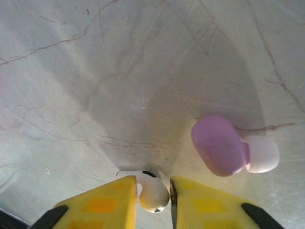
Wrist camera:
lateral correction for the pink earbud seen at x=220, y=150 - Right
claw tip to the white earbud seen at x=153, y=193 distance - 0.3 cm
